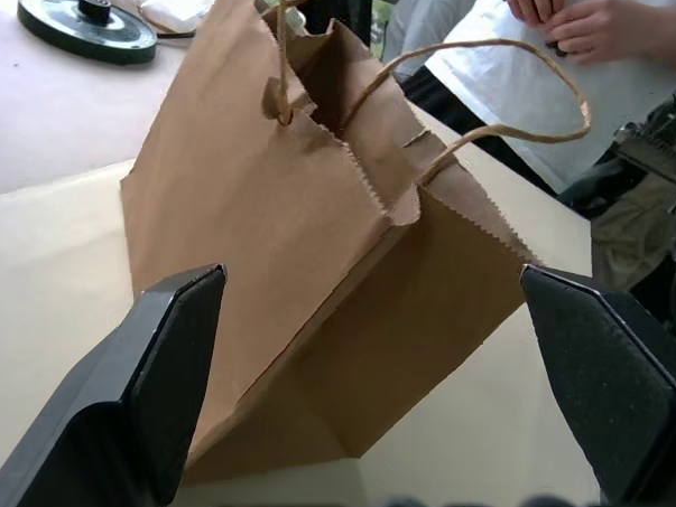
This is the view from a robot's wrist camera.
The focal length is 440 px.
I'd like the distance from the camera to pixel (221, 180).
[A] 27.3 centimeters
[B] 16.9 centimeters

[B] 16.9 centimeters

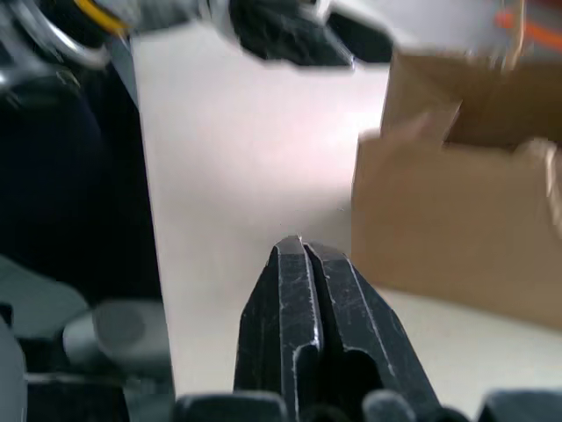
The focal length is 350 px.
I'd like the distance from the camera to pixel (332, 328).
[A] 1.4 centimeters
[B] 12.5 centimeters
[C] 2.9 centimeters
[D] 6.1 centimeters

[D] 6.1 centimeters

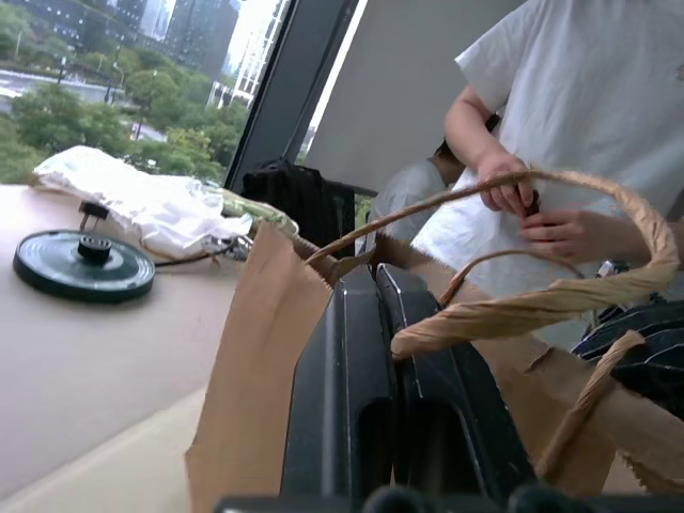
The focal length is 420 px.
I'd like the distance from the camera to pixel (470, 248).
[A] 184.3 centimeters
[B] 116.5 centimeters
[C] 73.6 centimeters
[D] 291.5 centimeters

[C] 73.6 centimeters

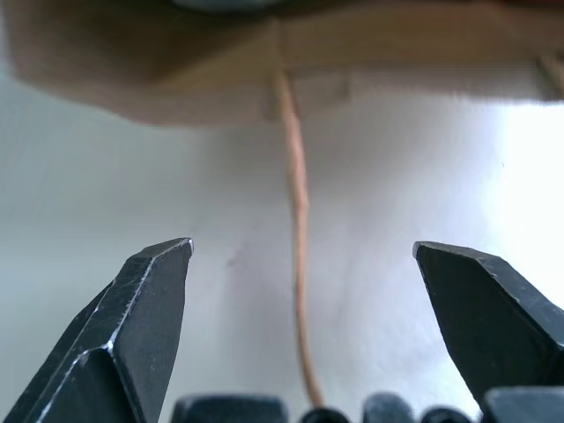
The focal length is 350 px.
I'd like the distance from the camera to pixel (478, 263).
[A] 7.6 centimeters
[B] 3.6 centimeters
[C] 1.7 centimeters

[A] 7.6 centimeters

